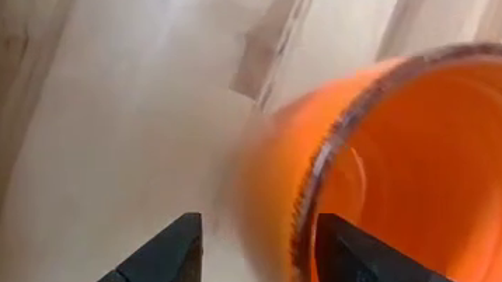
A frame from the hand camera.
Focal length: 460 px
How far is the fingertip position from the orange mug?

0.075 m

